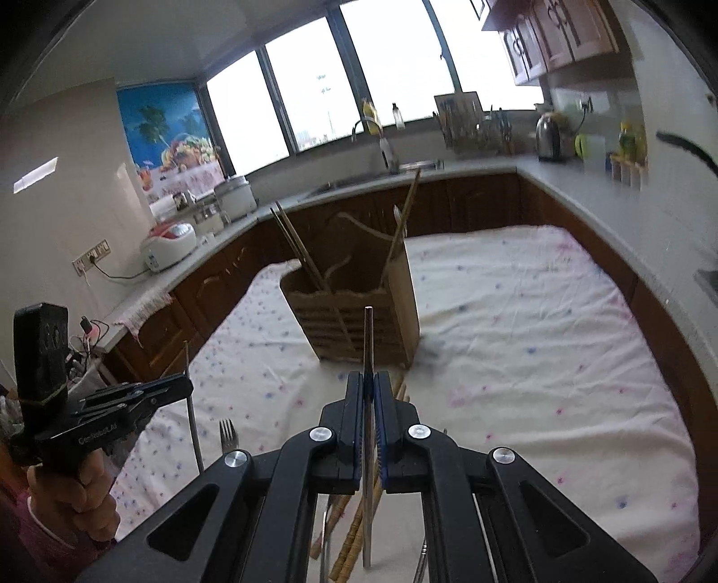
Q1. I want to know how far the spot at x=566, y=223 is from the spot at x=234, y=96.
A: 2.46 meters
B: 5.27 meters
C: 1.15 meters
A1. A

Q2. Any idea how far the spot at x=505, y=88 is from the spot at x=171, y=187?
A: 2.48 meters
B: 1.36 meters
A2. A

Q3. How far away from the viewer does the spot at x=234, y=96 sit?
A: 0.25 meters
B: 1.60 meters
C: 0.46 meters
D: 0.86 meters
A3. B

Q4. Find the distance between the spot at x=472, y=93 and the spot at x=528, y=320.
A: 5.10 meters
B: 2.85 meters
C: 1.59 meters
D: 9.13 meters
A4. C

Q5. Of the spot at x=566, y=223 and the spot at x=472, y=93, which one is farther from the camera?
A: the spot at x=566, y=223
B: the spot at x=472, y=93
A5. B

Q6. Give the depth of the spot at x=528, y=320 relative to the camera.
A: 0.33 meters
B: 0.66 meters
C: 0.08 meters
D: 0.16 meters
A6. A

